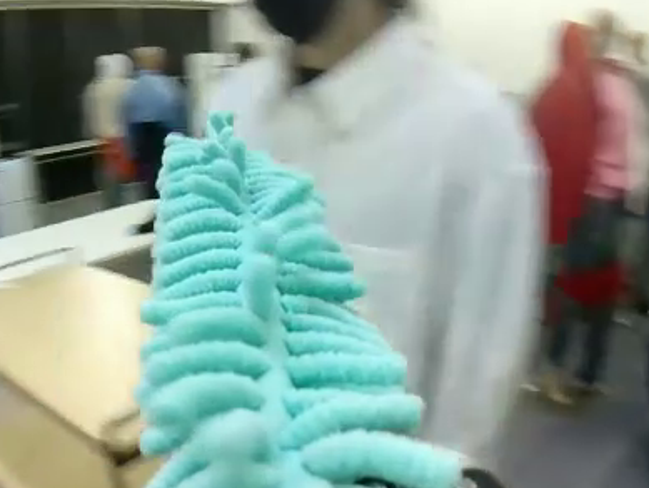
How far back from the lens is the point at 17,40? 535.5 cm.
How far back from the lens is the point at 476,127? 62.0 cm.
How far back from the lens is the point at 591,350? 239.8 cm.
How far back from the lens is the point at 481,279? 64.3 cm.
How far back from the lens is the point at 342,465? 8.3 cm.
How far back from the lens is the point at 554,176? 219.5 cm.
